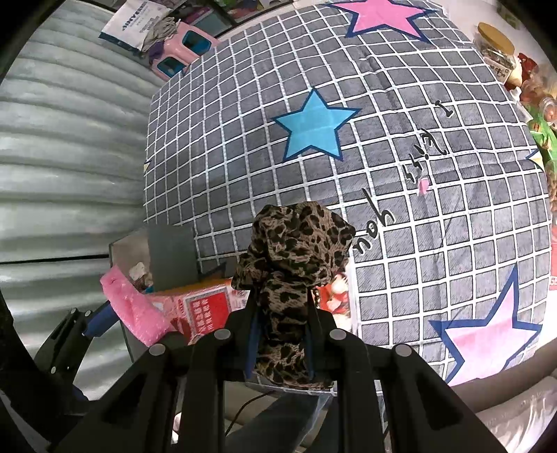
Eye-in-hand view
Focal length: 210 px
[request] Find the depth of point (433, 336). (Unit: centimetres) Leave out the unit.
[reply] 20.8
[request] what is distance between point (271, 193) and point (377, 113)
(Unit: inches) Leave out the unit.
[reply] 7.7
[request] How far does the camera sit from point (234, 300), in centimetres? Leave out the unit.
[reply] 26.2
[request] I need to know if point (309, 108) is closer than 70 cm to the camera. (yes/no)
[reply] Yes.
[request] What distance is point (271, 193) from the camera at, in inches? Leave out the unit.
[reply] 12.2
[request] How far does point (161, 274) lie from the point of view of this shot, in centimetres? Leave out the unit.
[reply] 29.2
